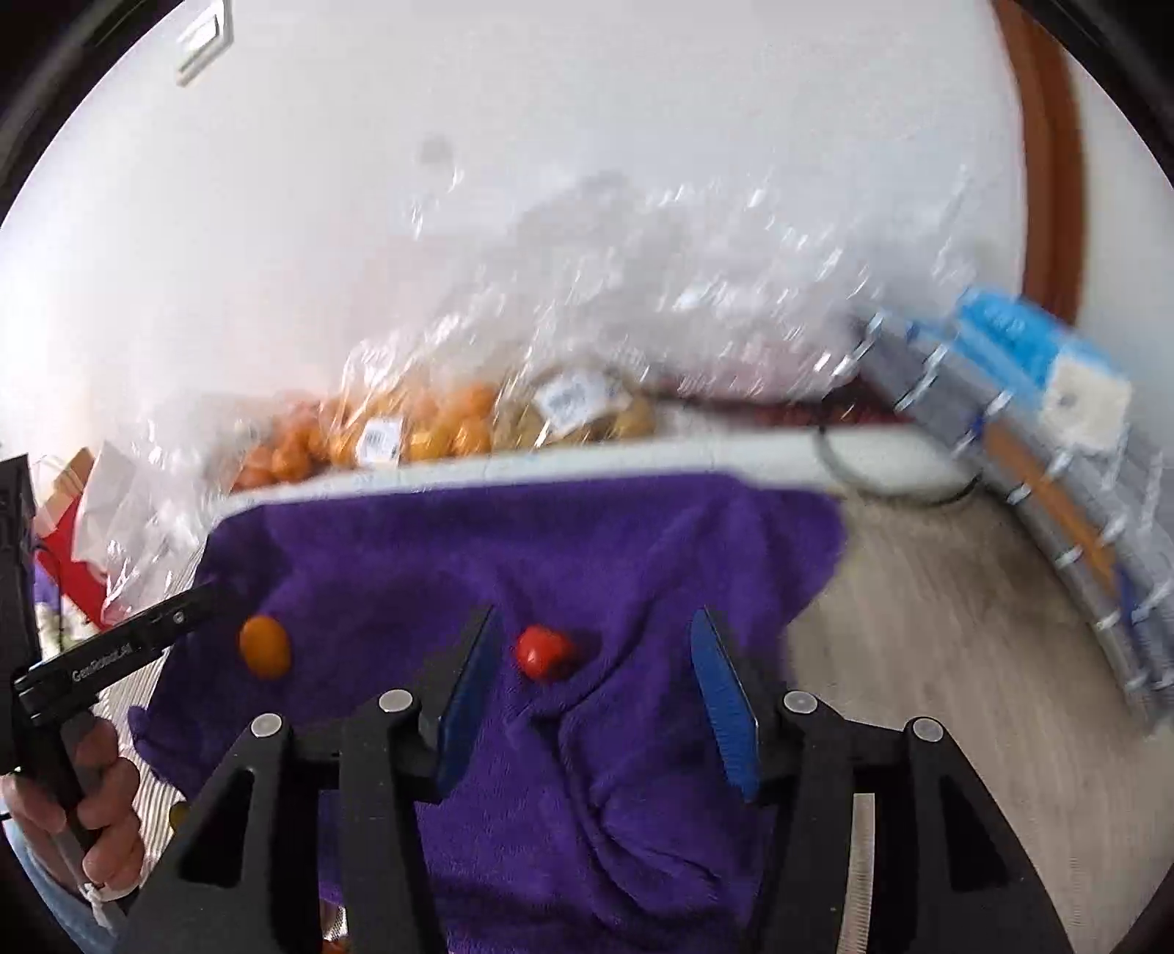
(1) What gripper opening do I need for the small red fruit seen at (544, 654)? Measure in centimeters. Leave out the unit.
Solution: 2.5
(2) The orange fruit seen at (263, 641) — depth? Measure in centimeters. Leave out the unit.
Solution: 18.8
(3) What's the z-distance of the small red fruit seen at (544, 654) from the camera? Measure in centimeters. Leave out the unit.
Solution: 16.8
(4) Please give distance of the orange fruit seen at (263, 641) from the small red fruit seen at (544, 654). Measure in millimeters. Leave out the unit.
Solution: 163
